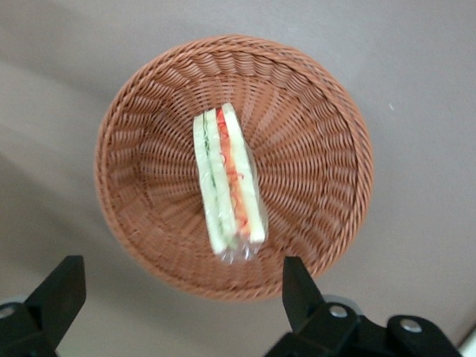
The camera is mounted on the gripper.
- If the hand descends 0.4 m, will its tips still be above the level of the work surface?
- no
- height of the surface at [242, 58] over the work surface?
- It's 0.044 m up.
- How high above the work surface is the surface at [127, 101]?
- Its height is 0.054 m.
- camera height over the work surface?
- It's 0.394 m up.
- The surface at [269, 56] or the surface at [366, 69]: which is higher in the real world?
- The surface at [269, 56] is higher.
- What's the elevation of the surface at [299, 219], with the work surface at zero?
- Its height is 0.016 m.
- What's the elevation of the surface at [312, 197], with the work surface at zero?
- It's 0.016 m up.
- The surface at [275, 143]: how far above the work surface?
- It's 0.022 m up.
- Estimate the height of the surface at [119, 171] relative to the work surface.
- It's 0.035 m up.
